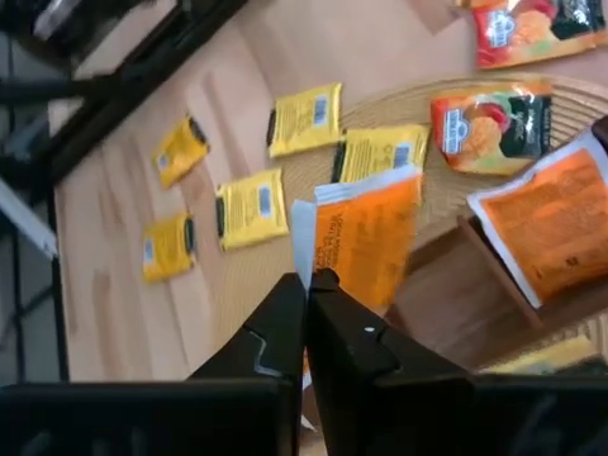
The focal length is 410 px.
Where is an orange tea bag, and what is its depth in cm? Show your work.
Position in the image: (568, 234)
Endpoints: (531, 167), (592, 277)
Apparent size = √((592 - 531)² + (277 - 167)²) = 126 px
Physical size ≈ 6.9 cm
Distance from the camera = focal length · physical size / apparent size = 410 · 6.9 / 126 = 22.5 cm
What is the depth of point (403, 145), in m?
0.31
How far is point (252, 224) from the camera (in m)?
0.37
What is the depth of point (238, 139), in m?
0.42
